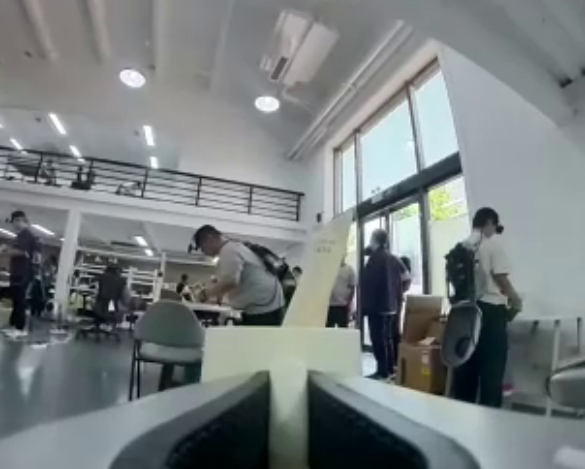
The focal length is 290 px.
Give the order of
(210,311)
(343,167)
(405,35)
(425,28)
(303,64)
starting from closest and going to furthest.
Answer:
(425,28), (210,311), (405,35), (303,64), (343,167)

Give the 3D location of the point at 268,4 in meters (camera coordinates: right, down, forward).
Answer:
(-0.439, -4.334, 4.638)

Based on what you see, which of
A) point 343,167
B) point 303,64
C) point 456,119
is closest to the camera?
point 456,119

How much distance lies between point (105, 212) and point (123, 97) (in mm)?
3041

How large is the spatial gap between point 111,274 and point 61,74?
18.976 ft

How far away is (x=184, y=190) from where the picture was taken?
660.4 cm

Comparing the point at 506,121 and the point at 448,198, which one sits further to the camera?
the point at 448,198

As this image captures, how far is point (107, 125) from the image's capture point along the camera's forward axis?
21.682ft

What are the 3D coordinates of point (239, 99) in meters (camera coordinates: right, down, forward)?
(-1.402, -3.573, 7.233)

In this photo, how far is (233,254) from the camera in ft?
7.349

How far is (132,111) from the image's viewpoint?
20.987 ft

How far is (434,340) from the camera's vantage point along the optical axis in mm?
2741

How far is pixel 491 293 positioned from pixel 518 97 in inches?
85.21

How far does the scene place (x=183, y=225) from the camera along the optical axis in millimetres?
6315

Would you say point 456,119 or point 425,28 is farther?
point 456,119

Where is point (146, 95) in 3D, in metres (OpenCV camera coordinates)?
(-3.686, -3.508, 6.488)

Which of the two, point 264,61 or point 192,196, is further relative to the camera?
point 192,196

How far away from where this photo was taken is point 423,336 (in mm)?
2890

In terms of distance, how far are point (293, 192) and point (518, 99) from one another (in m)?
5.733

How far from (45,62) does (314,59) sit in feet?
21.878

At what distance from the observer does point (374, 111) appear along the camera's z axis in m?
5.523

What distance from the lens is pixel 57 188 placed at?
511.9 centimetres

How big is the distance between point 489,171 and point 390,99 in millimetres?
3005
